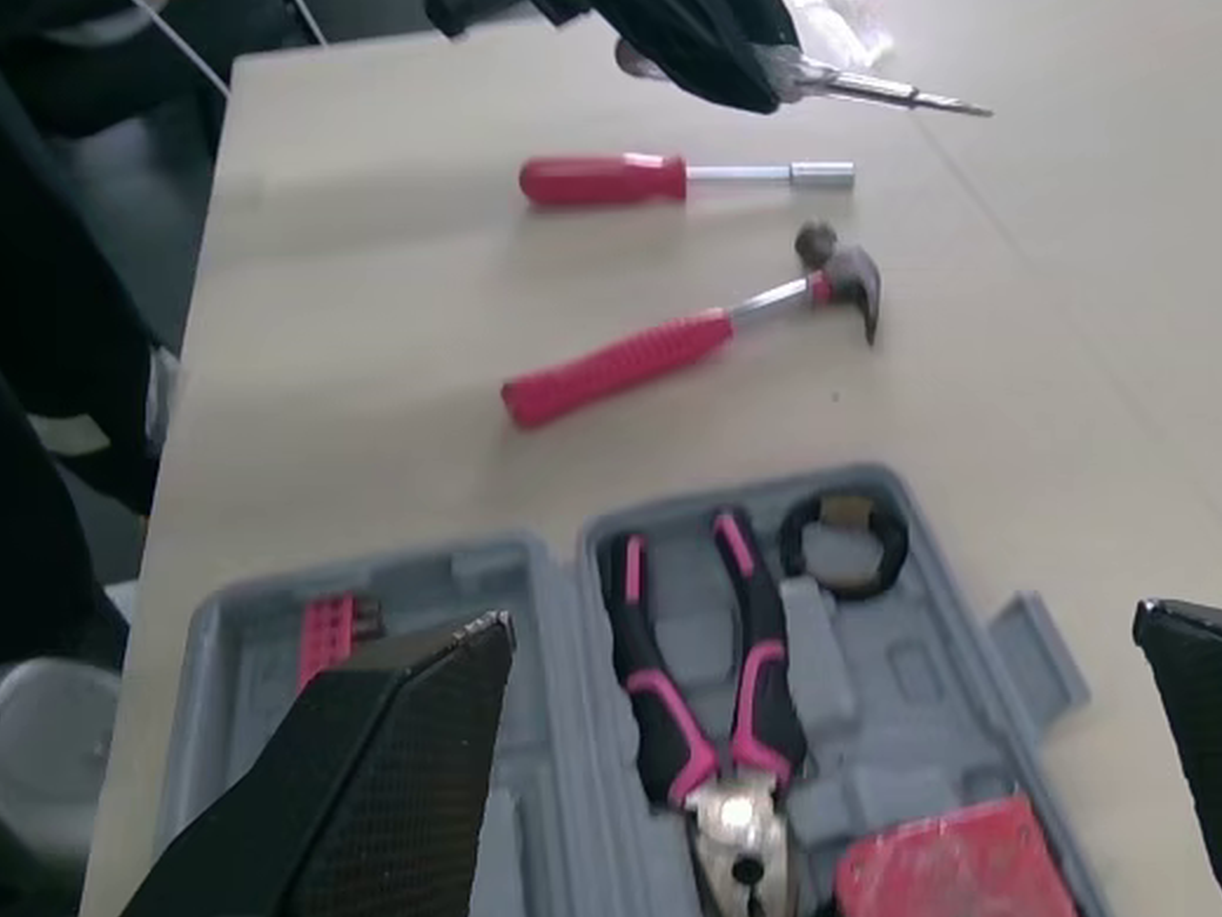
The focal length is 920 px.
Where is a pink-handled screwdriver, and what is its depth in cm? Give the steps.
Pixel: (630, 177)
Endpoints: (520, 183), (853, 170)
Apparent size = √((853 - 520)² + (183 - 170)²) = 333 px
Actual size ≈ 17.7 cm
Distance from the camera = focal length × actual size / apparent size = 920 × 17.7 / 333 = 48.9 cm
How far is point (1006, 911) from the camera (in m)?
0.24
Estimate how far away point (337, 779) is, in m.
0.06
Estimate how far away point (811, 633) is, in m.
0.30
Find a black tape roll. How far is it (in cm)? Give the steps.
Pixel: (856, 511)
Endpoints: (787, 513), (898, 569)
Apparent size = √((898 - 787)² + (569 - 513)²) = 124 px
Actual size ≈ 4.4 cm
Distance from the camera = focal length × actual size / apparent size = 920 × 4.4 / 124 = 32.6 cm
